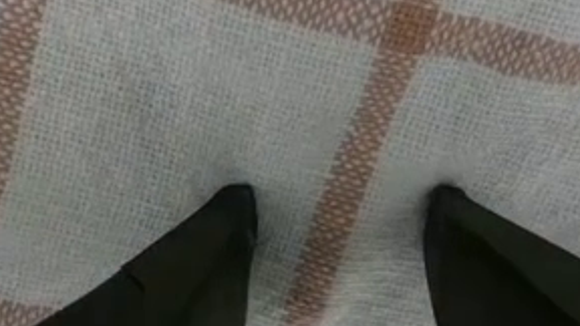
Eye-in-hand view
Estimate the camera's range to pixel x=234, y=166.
Depth: 10.8 centimeters.
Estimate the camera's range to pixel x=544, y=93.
Depth: 10.7 centimeters.
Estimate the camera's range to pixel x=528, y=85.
Depth: 10.7 centimeters.
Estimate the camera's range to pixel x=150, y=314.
Depth: 6.6 centimeters.
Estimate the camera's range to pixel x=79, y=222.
Depth: 11.0 centimeters.
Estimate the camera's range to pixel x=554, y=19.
Depth: 10.3 centimeters.
